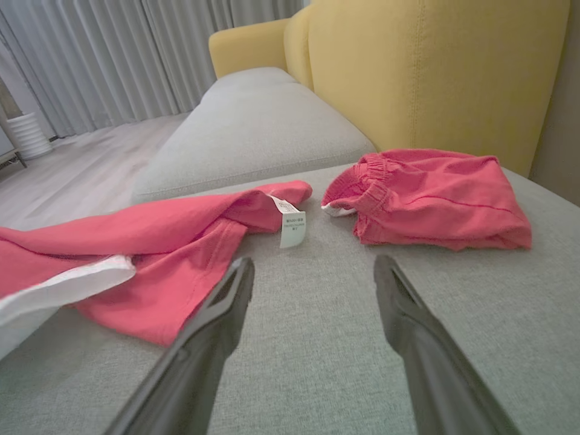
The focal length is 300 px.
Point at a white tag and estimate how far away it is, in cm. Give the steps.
Position in the image: (294, 218)
Opposite edges: (286, 201), (295, 245)
Apparent size = √((295 − 286)² + (245 − 201)²) = 45 px
Real size ≈ 4.3 cm
Distance = focal length × real size ÷ apparent size = 300 × 4.3 ÷ 45 = 28.7 cm
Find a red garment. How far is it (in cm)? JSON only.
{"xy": [431, 197], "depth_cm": 24.7}
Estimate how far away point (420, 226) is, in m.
0.24
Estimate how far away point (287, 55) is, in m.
2.22
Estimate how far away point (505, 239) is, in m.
0.25
